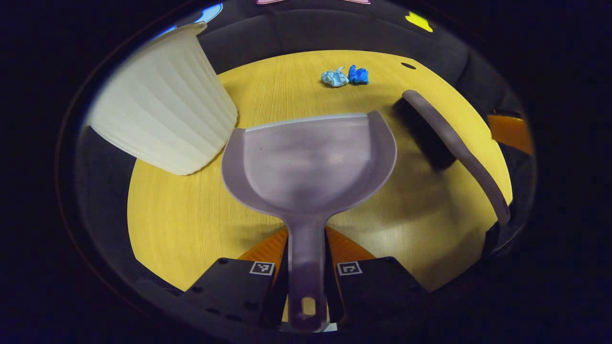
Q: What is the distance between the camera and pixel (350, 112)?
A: 8.9 inches
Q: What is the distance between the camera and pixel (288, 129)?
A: 7.6 inches
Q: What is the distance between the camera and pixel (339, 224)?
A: 6.3 inches
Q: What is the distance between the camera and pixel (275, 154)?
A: 7.5 inches
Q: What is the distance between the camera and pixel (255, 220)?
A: 6.9 inches
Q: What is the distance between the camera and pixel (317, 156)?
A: 7.2 inches
